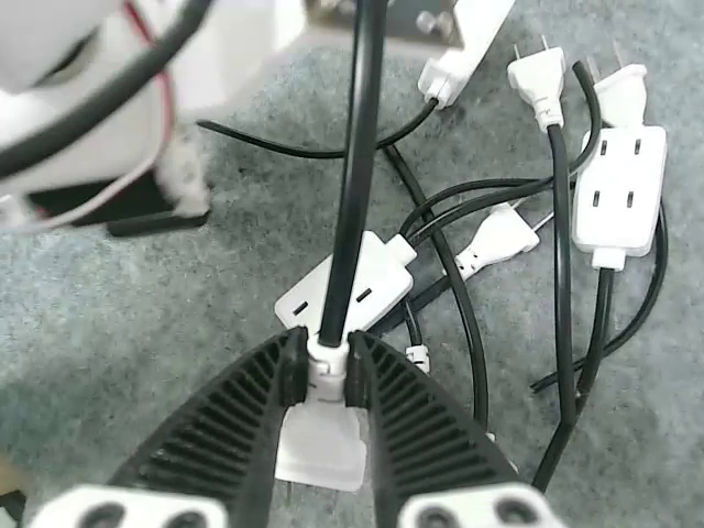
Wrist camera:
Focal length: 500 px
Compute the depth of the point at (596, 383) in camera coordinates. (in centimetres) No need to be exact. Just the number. 20
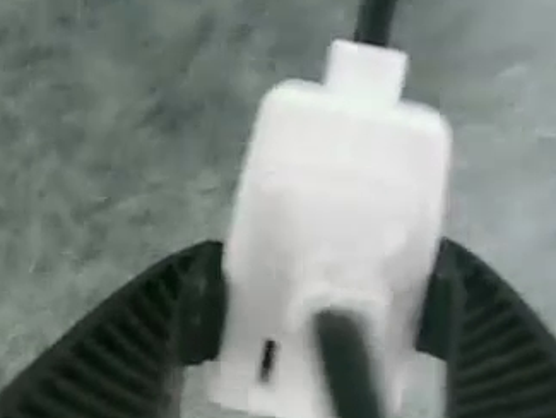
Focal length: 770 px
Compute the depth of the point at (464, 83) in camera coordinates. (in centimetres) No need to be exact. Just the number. 16
